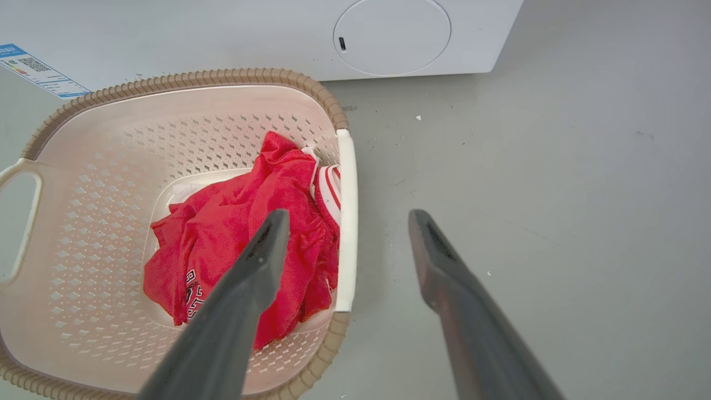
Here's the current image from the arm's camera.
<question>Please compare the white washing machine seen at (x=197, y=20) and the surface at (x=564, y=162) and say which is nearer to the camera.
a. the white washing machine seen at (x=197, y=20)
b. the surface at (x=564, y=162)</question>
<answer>a. the white washing machine seen at (x=197, y=20)</answer>
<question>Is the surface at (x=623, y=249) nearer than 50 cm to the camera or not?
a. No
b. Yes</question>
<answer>b. Yes</answer>
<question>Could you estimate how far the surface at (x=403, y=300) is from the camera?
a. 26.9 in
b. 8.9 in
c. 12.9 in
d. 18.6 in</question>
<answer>c. 12.9 in</answer>
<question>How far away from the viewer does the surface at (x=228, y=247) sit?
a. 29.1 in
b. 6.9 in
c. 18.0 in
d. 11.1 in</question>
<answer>d. 11.1 in</answer>
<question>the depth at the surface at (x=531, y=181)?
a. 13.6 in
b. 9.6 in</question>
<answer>a. 13.6 in</answer>
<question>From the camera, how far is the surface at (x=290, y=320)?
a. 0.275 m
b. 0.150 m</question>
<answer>a. 0.275 m</answer>
